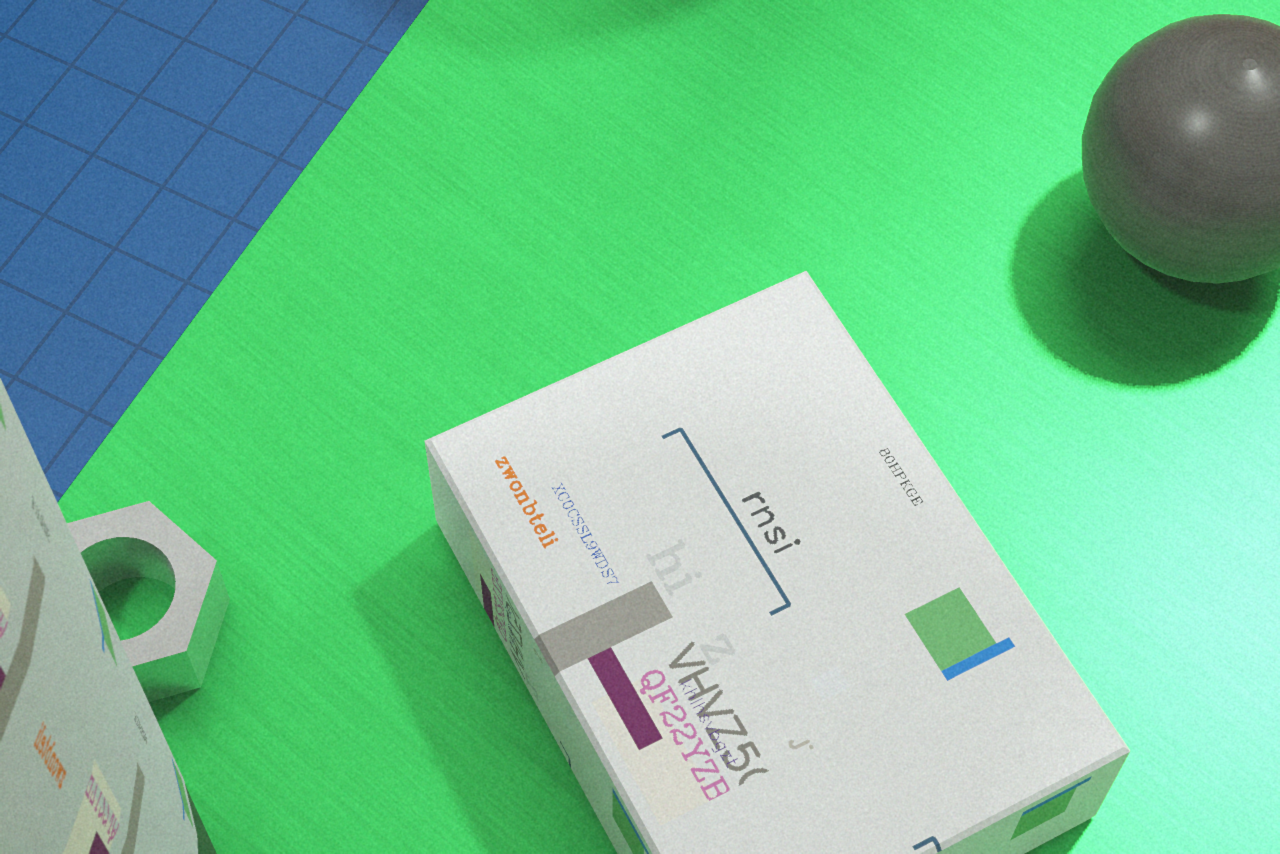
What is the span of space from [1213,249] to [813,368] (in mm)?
68

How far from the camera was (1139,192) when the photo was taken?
350 millimetres

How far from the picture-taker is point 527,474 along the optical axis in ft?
1.068

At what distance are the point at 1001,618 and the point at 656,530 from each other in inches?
1.96

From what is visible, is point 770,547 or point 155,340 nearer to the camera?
point 770,547

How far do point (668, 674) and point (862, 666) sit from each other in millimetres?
27

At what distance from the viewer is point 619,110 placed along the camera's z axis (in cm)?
39.2

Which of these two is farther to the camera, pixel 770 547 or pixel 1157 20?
pixel 1157 20

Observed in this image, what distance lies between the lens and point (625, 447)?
328 millimetres

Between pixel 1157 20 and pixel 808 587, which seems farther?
pixel 1157 20

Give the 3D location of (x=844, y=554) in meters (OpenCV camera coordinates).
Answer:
(0.029, 0.018, 0.320)

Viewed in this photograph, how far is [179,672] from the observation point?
13.03 inches

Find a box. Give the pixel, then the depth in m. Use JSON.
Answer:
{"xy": [766, 603], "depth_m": 0.316}

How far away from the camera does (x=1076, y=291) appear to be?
0.374 m

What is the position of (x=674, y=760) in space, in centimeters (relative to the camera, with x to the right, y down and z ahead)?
(0.5, 4.5, 30.4)

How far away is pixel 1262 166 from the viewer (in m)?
0.342

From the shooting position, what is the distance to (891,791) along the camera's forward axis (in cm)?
30.2

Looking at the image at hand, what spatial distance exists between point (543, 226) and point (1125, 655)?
0.119m
